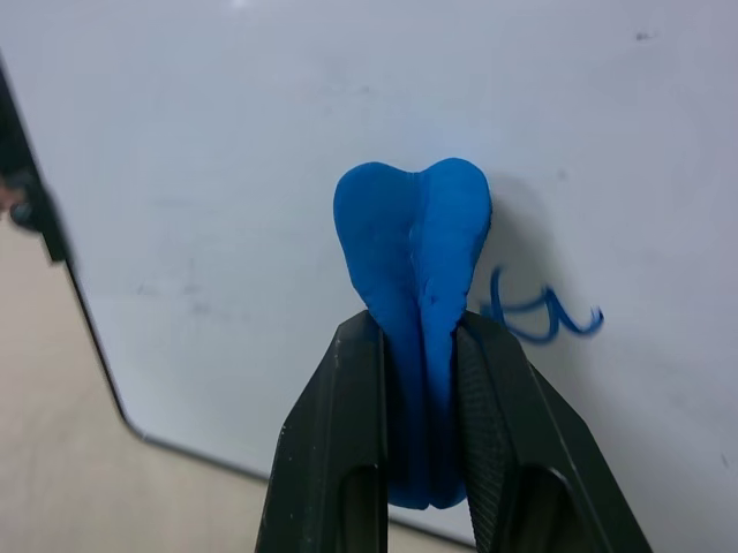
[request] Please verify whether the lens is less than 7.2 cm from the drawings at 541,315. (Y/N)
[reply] N
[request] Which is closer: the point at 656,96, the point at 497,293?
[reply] the point at 656,96
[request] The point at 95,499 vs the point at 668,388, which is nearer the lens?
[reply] the point at 668,388
